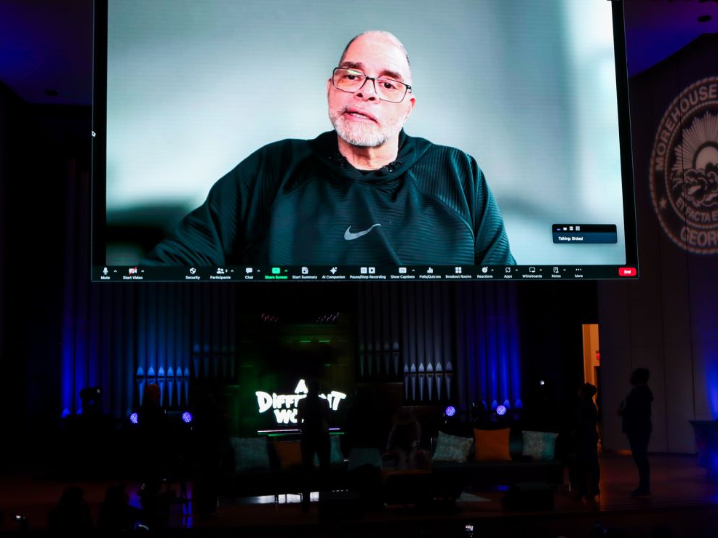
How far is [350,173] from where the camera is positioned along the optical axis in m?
6.90

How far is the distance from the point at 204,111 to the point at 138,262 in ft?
4.57

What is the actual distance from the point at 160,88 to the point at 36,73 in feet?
19.4

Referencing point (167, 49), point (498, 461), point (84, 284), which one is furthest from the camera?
point (84, 284)

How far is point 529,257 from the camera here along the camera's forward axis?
6980 mm

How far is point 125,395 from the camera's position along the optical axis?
13635 mm

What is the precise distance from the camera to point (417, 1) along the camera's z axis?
23.4ft

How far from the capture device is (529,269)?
6.94m

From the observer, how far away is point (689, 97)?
11643 mm

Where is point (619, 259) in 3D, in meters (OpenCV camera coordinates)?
(2.28, -0.08, 7.04)

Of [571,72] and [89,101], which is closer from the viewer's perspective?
[571,72]

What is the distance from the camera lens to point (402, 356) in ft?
47.9

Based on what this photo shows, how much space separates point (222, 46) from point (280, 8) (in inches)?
24.1

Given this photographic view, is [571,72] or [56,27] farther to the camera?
[56,27]

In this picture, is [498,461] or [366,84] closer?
[366,84]

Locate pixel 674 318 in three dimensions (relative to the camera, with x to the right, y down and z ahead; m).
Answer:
(4.75, 0.74, 12.13)

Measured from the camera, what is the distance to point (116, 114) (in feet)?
21.7

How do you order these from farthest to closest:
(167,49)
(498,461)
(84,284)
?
1. (84,284)
2. (498,461)
3. (167,49)

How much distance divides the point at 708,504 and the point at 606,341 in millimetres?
7066

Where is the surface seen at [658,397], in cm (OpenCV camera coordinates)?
(458, 196, 1232)

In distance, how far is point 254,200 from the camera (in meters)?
6.81

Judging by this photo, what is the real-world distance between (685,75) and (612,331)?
13.8 feet

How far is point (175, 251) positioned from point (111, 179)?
2.63ft
